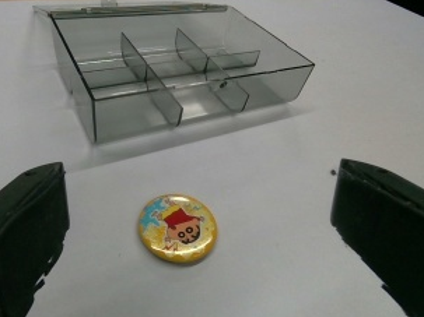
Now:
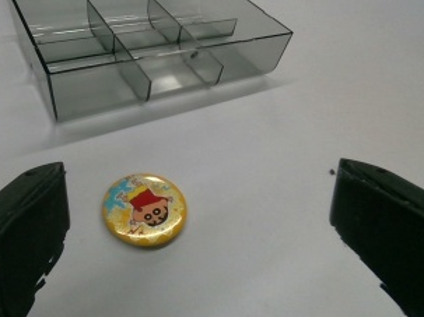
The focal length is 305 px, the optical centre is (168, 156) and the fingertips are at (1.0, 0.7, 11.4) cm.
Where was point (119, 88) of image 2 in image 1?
[151, 114]
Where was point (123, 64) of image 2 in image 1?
[157, 92]
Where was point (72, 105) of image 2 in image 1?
[108, 128]
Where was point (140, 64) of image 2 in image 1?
[172, 93]
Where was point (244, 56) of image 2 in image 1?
[268, 86]
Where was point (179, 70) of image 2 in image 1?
[207, 98]
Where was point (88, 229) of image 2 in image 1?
[125, 245]
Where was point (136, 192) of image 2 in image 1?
[170, 211]
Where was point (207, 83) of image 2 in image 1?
[233, 110]
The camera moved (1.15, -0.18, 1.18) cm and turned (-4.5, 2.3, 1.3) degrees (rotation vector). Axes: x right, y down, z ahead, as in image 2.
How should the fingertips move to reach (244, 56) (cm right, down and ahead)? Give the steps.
Same point in image 1: (268, 86)
Lens distortion: small
Corrected for the turn = (268, 86) rotated by (4.5, -2.3, -1.3) degrees = (255, 59)
Disparity in x = 255 − 244 = 11 px
Pixels from centre = 255 − 168 = 87 px
Depth = (focal length × move right − pixels from centre × move ahead) / disparity = (305 × 1.15 − 87 × 1.18) / 11 = (350.75 − 102.66) / 11 = 248.09 / 11 = 22.6 cm
Right of the camera = (x − centre x) × depth / focal length = (244 − 168) × 22.6 / 305 = 5.6 cm
Down from the camera = (y − centre y) × depth / focal length = (56 − 156) × 22.6 / 305 = -7.4 cm
From the fingertips = (right, down, depth) − fingertips = (5.6, -7.4, 22.6) − (1.0, 0.7, 11.4) = (4.6, -8.1, 11.2) cm
Would the fingertips close on that exact spot? no
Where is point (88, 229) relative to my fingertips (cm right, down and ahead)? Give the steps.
Same point in image 1: (125, 245)
Lens distortion: small
Corrected for the turn = (125, 245) rotated by (4.5, -2.3, -1.3) degrees = (115, 221)
Disparity in x = 115 − 88 = 27 px
Pixels from centre = 115 − 168 = -53 px
Depth = (focal length × move right − pixels from centre × move ahead) / disparity = (305 × 1.15 − (-53) × 1.18) / 27 = (350.75 − (-62.54)) / 27 = 413.29 / 27 = 15.3 cm
Right of the camera = (x − centre x) × depth / focal length = (88 − 168) × 15.3 / 305 = -4.0 cm
Down from the camera = (y − centre y) × depth / focal length = (229 − 156) × 15.3 / 305 = 3.7 cm
From the fingertips = (right, down, depth) − fingertips = (-4.0, 3.7, 15.3) − (1.0, 0.7, 11.4) = (-5.0, 3.0, 3.9) cm
Would the fingertips close on that exact spot? no
